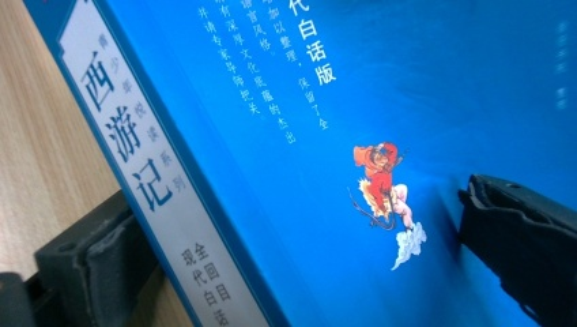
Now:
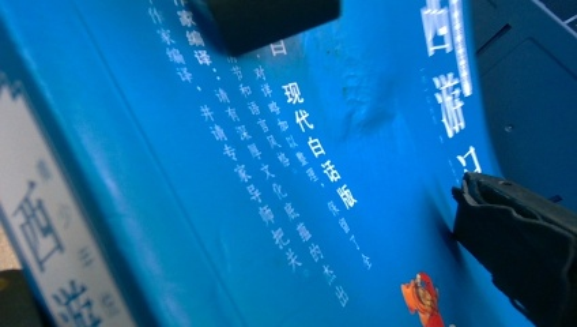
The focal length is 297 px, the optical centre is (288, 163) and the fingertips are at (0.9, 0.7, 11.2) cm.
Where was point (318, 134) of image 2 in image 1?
[329, 61]
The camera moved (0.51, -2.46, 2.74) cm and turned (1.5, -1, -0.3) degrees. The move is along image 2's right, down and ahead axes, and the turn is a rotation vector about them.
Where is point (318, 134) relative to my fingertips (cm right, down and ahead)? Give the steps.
Match in image 1: (329, 61)
Lens distortion: small
Corrected for the turn = (329, 61) rotated by (-1.5, 1, 0.3) degrees = (334, 70)
Shift in y = 70 - 134 = -64 px
Pixels from centre = 70 - 163 = -93 px
Depth = (focal length * move down - pixels from centre * move ahead) / shift = (297 * (-2.46) - (-93) * 2.74) / (-64) = (-730.62 - (-254.82)) / (-64) = -475.8 / (-64) = 7.4 cm
Right of the camera = (x - centre x) * depth / focal length = (318 - 288) * 7.4 / 297 = 0.7 cm
Down from the camera = (y - centre y) * depth / focal length = (134 - 163) * 7.4 / 297 = -0.7 cm
Offset = (right, down, depth) - fingertips = (0.7, -0.7, 7.4) - (0.9, 0.7, 11.2) = (-0.2, -1.4, -3.8) cm
If I closed now, would that point be between the fingertips? no
